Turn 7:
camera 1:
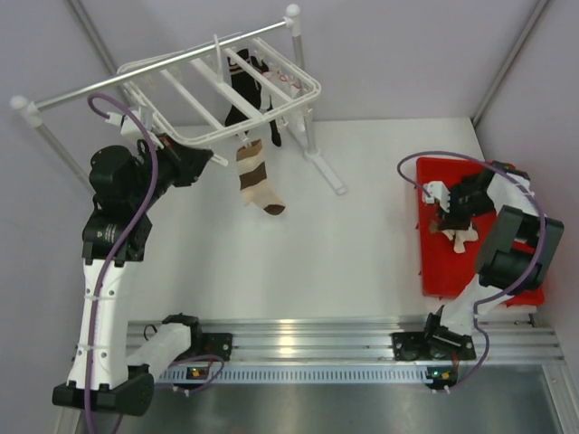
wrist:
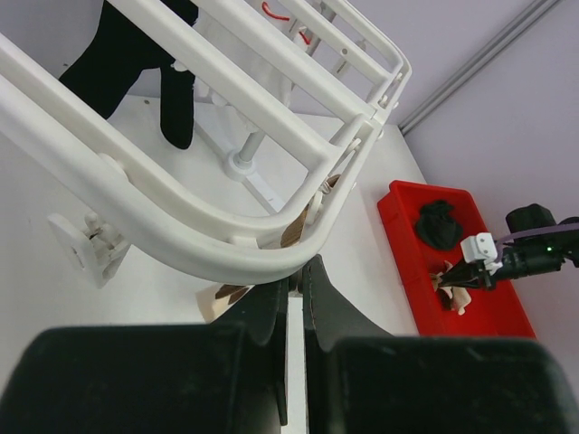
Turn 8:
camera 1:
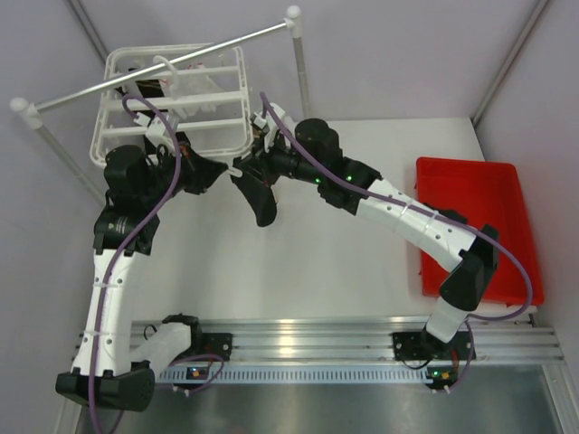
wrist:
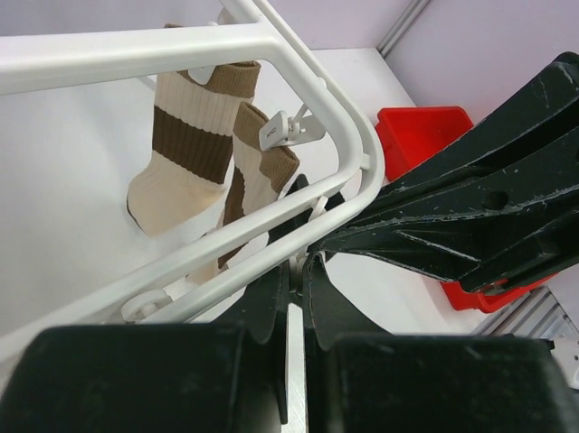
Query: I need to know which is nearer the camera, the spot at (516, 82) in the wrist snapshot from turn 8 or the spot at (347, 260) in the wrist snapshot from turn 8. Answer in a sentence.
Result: The spot at (347, 260) in the wrist snapshot from turn 8 is the nearer one.
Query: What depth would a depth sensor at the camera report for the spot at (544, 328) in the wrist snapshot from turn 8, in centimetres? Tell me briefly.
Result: Close to 76 cm.
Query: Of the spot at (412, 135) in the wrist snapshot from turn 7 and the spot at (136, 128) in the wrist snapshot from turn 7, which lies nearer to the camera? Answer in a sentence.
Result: The closer one is the spot at (136, 128) in the wrist snapshot from turn 7.
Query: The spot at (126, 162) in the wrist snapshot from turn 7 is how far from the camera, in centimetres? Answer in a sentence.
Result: That's 11 cm.
